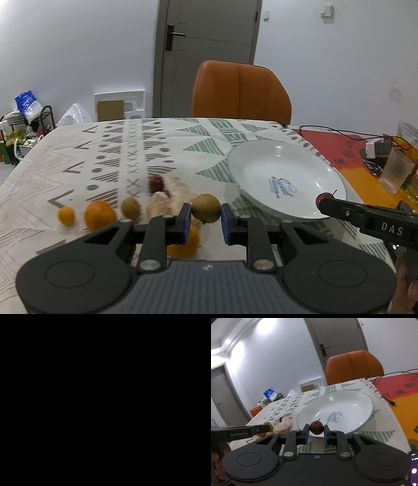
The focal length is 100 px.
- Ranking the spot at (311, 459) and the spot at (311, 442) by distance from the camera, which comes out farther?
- the spot at (311, 442)
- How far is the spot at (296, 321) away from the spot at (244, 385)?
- around 6.9 feet
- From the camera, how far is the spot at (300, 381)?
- around 6.0 feet
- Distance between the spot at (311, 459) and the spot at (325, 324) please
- around 6.1 feet
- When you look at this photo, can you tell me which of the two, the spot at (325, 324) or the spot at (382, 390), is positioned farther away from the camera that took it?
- the spot at (325, 324)
